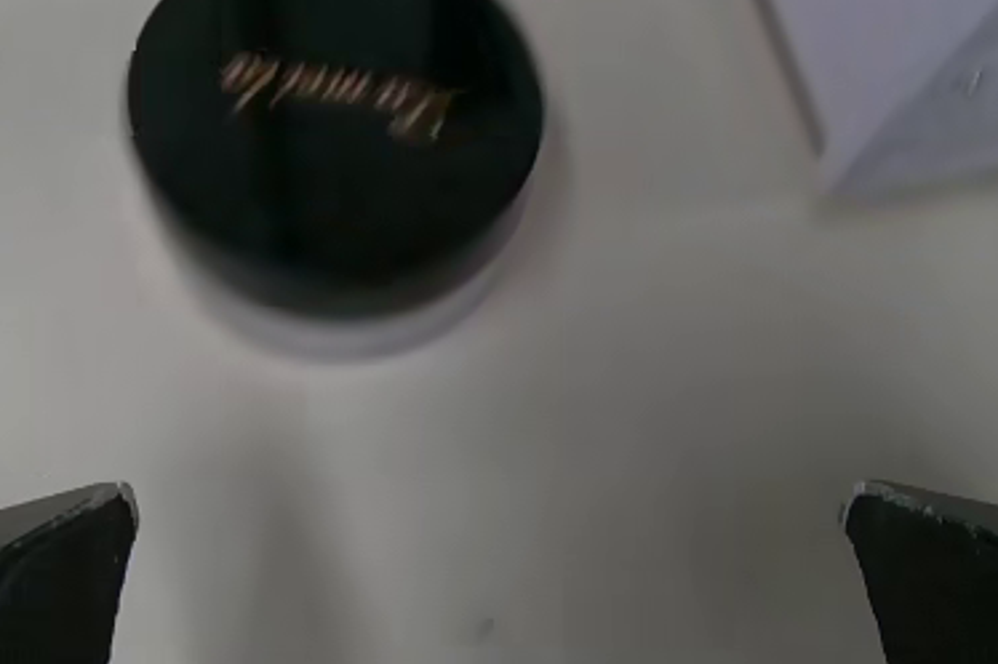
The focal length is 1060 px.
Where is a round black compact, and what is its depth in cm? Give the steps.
Position in the image: (334, 113)
Opposite edges: (161, 211), (529, 60)
Size in pixels = sqrt((529 - 161)**2 + (211 - 60)**2) = 398 px
Real size ~ 5.2 cm
Depth = focal length * real size / size in pixels = 1060 * 5.2 / 398 = 13.8 cm
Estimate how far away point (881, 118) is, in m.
0.136
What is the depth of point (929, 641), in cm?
8.6
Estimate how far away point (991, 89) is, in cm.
13.0
